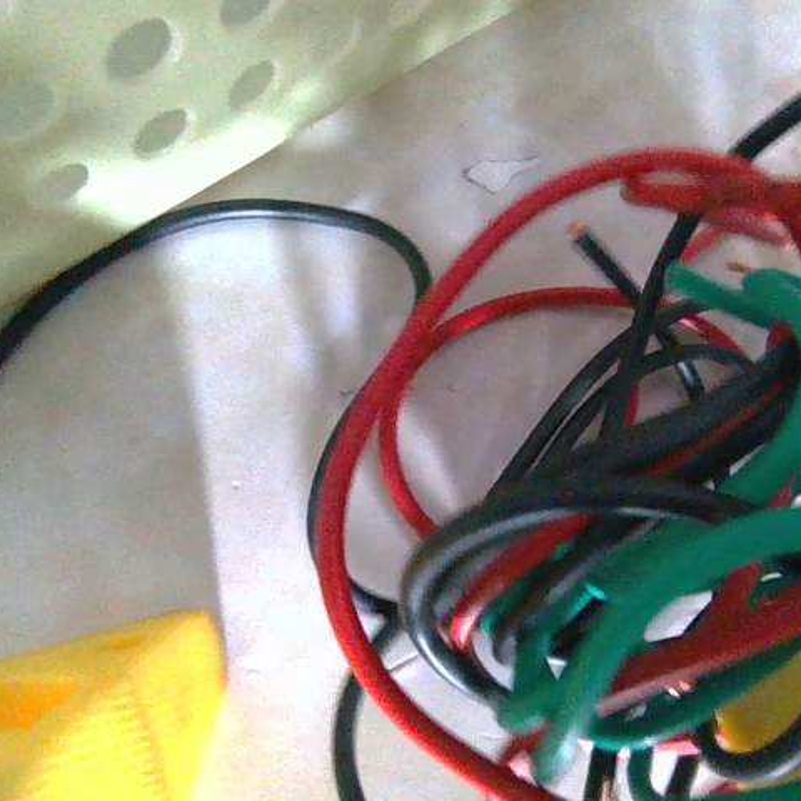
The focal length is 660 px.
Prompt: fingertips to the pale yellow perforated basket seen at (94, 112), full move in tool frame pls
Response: 43 mm left, 69 mm up, 12 mm forward

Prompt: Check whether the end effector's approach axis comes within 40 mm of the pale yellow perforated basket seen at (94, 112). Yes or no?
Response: no

